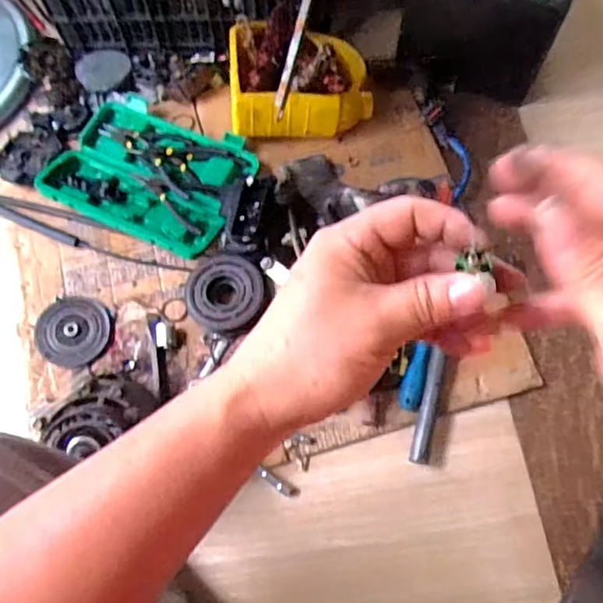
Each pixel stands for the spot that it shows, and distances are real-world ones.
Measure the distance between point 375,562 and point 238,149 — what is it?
2.134 feet

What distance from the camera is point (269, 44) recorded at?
3.016ft

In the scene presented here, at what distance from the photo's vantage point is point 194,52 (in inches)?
40.91

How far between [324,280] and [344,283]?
1.0cm

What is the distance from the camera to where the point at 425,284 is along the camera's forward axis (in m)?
0.26

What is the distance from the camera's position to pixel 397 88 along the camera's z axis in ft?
3.34

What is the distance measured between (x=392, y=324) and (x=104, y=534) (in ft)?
0.49

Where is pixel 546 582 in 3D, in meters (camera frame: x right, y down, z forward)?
(0.301, 0.345, 0.702)

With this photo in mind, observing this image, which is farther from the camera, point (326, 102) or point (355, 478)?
point (326, 102)

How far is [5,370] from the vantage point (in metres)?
0.80

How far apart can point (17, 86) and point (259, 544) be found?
0.92 meters

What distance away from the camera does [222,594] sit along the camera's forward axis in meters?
0.70

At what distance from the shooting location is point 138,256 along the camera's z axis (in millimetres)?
900

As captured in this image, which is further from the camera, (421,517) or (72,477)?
(421,517)

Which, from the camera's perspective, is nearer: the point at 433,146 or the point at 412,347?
the point at 412,347

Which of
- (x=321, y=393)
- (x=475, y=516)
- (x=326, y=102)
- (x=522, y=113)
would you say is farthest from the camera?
(x=522, y=113)

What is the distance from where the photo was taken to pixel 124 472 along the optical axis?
246mm

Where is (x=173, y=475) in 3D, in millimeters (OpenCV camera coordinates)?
(-55, 75, 246)

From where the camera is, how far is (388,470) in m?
0.76

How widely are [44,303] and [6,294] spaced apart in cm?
5.7

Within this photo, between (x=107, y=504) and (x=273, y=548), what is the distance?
53.7cm

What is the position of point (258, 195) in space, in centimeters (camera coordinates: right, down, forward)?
(-6.3, -15.4, 83.7)

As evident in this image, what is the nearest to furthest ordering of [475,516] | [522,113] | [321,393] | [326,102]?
[321,393], [475,516], [326,102], [522,113]
